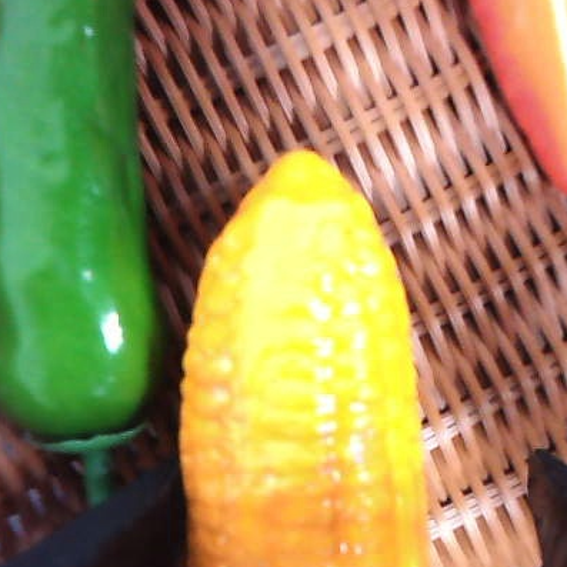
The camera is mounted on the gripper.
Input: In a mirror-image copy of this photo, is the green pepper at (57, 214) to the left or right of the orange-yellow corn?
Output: right
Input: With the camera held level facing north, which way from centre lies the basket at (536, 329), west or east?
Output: east
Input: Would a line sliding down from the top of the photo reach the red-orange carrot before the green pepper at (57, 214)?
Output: yes
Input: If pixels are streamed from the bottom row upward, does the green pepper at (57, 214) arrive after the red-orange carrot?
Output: no
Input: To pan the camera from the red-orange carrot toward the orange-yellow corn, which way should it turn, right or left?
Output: left
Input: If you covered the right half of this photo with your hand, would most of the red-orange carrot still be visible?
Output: no
